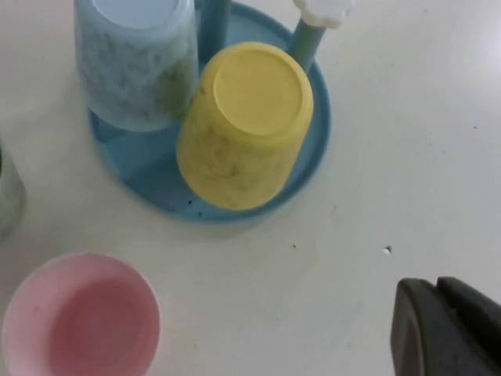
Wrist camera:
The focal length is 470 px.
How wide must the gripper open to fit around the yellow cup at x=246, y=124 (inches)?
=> About 2.6in, judging by the image.
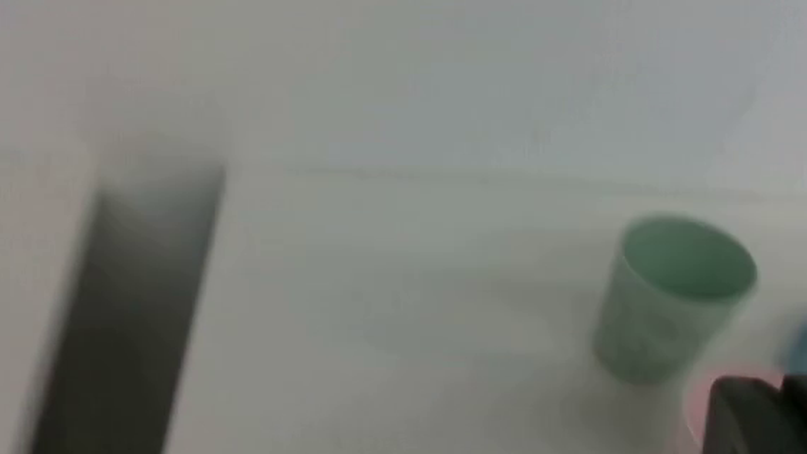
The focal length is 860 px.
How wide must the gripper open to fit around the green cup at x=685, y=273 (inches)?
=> About 2.6in, judging by the image.
